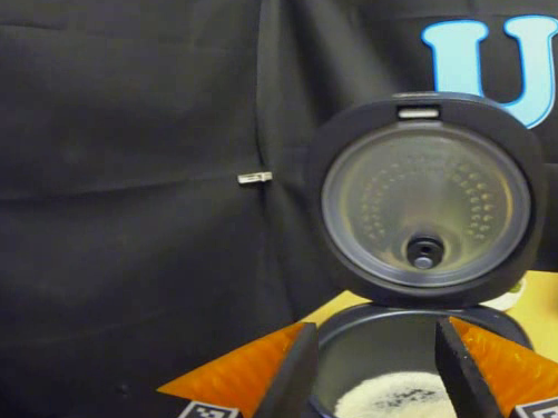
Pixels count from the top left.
Not the pixel distance, the real one: how far is the surface at <340, 215> from the surface at <539, 199>? Round it.
20 centimetres
How far is the surface at <537, 267> away from the surface at <485, 336>? Round it.
76 centimetres
Is the surface at <539, 199> more than 20 centimetres from where the picture was taken? Answer yes or no.
yes
So how far away from us is the surface at <485, 336> in this picture? Round it.
12 centimetres
Between the surface at <258, 359> and the surface at <418, 161>, how far is it? Round it.
25 centimetres
The surface at <340, 215> further away than the surface at <520, 83>? Answer yes or no.
no
Camera-to-surface at <537, 267> range? Round it.
67 centimetres
Which is the closer of the two, the surface at <418, 161> or the surface at <258, 359>?
the surface at <258, 359>
